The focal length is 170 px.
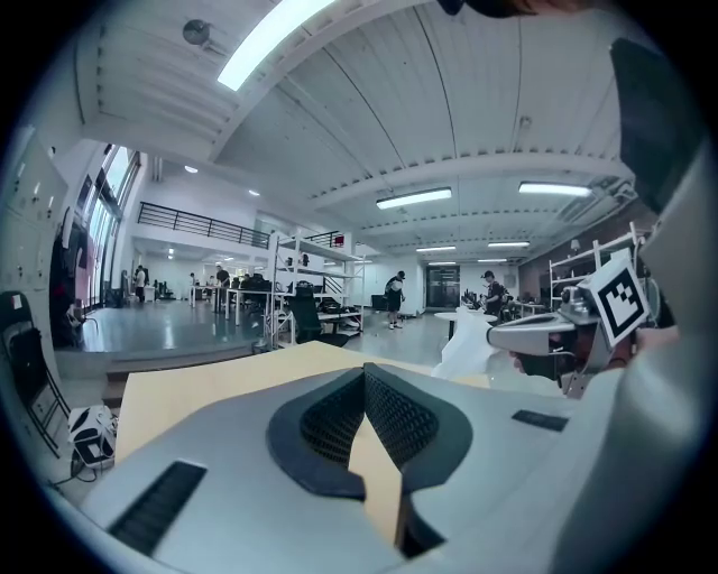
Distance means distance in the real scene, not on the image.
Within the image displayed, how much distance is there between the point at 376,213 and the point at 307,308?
2.54 meters

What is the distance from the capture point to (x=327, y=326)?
283.1 cm

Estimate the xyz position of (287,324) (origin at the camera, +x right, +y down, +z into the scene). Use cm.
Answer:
(-121.0, 65.4, 265.7)

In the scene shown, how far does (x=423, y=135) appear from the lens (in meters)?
1.42

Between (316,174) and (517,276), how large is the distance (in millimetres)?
6450

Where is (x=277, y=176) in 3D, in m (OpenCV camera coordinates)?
(-1.261, -1.664, 2.173)

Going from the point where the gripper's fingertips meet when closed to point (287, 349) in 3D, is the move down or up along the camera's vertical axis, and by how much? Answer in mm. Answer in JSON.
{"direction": "down", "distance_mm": 301}

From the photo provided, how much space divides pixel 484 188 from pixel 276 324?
3.99 meters

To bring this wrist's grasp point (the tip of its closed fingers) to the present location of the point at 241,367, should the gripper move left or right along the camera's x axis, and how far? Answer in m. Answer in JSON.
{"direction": "left", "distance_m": 0.495}

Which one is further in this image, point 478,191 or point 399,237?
point 399,237

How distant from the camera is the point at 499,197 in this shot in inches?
91.51

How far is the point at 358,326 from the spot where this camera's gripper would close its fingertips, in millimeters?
3702

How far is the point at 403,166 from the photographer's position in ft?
6.48

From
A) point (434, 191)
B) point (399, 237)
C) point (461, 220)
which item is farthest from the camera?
point (399, 237)

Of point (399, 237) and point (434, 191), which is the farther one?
point (399, 237)

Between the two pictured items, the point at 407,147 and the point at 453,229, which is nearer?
the point at 407,147

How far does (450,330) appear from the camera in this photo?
2511mm

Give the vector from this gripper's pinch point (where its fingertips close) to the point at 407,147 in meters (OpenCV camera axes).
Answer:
(0.549, -1.684, 1.523)

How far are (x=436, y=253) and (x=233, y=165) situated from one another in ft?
17.77

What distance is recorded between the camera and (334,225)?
3.75 metres

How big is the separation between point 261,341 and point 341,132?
2838mm

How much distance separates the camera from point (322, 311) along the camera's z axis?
333.0cm

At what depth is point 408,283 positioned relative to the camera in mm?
5163

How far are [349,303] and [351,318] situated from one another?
43.4cm

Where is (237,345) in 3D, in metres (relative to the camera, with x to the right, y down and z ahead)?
(-1.652, 0.814, 1.911)

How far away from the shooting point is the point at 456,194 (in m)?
2.48

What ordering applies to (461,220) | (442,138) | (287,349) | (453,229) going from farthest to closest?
1. (453,229)
2. (461,220)
3. (442,138)
4. (287,349)
